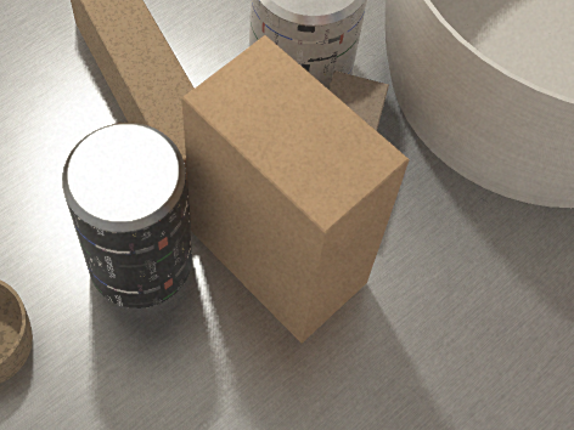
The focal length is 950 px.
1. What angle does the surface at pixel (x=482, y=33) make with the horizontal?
approx. 0°
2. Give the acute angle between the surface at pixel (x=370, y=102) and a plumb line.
approx. 90°
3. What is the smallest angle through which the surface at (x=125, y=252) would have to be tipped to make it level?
approx. 90°
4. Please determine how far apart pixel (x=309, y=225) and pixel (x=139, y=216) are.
approx. 9.3 centimeters
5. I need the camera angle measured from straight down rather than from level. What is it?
approx. 26°
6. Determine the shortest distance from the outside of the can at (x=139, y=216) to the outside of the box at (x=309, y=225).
approx. 0.5 centimeters
